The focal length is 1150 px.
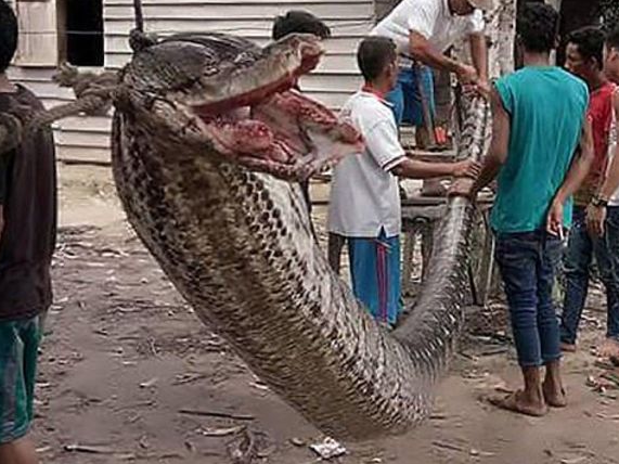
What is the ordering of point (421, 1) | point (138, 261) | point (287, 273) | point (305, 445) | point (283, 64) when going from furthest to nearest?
point (138, 261), point (421, 1), point (305, 445), point (287, 273), point (283, 64)

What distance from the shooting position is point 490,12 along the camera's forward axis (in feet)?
21.8

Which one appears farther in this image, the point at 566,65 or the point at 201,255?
the point at 566,65

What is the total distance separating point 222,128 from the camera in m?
2.17

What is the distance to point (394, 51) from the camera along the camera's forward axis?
5.24 meters

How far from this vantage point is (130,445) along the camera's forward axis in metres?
5.16

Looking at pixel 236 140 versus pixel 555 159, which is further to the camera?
pixel 555 159

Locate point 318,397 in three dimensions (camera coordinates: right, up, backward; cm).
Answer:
(2, -46, -320)

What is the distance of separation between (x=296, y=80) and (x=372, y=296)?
3.23m

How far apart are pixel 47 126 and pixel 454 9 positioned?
15.0 feet

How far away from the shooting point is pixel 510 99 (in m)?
5.24

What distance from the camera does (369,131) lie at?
507 centimetres

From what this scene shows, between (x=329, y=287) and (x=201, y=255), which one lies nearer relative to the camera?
(x=201, y=255)

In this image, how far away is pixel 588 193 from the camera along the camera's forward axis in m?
6.50

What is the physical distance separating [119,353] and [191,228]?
4361mm

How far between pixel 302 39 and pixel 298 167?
0.25 metres

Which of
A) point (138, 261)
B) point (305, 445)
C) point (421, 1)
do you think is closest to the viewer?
point (305, 445)

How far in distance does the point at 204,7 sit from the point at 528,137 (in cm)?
855

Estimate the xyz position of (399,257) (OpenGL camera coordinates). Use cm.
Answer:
(44, -13, -564)

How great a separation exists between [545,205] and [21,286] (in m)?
2.75

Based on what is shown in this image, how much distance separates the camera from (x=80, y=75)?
7.88 feet

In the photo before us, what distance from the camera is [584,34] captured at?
20.6 ft

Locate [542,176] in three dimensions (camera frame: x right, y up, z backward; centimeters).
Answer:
(108, 26, -532)
